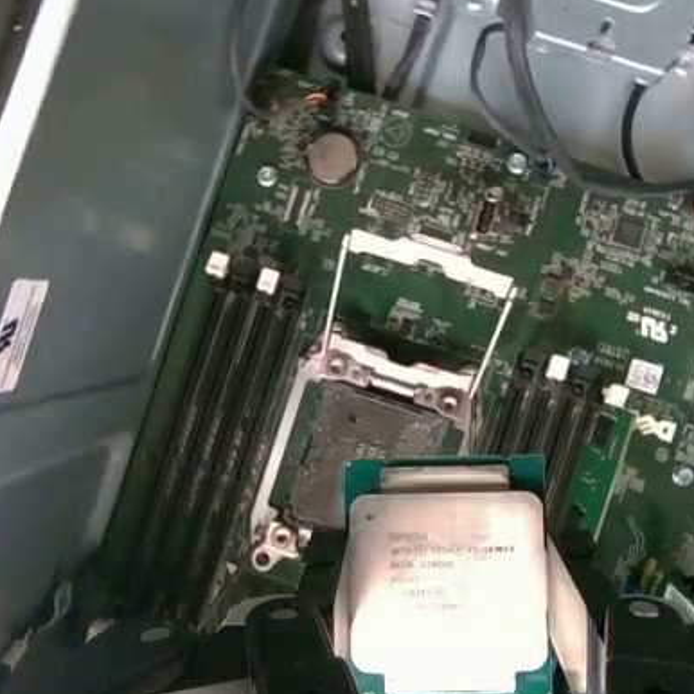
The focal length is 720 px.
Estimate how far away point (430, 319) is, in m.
0.29
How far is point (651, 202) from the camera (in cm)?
28.8
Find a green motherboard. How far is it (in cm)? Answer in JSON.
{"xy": [685, 293], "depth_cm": 28.5}
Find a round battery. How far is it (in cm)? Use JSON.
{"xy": [333, 160], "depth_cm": 28.3}
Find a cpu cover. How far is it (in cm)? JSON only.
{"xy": [423, 297], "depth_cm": 28.7}
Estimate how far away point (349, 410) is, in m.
0.28
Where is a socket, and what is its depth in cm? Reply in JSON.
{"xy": [355, 444], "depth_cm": 28.1}
